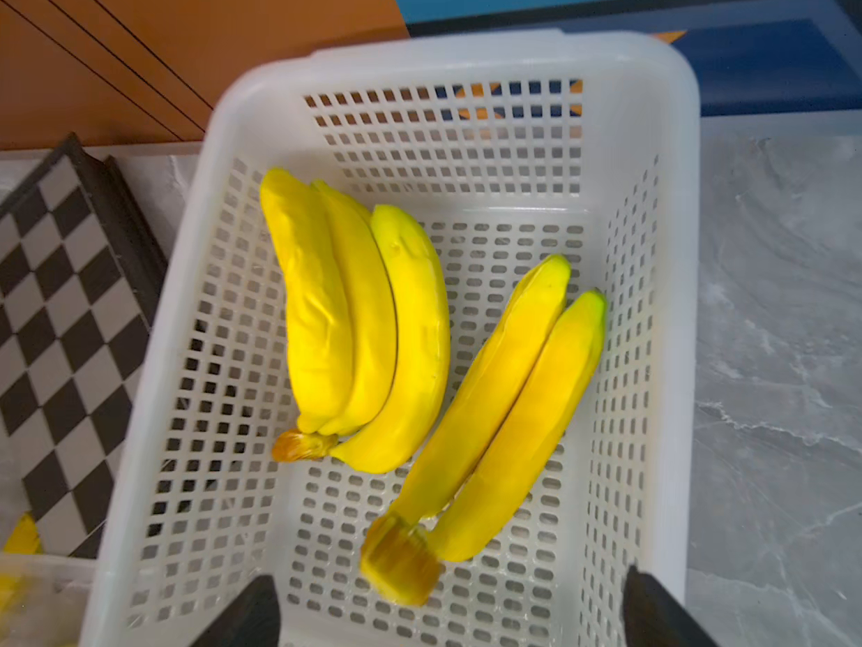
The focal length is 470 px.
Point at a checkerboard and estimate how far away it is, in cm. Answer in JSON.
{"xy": [60, 265], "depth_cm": 38.9}
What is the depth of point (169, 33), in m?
0.331
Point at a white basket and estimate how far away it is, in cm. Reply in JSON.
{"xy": [530, 137], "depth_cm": 27.4}
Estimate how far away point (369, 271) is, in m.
0.265
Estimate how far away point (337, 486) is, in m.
0.318
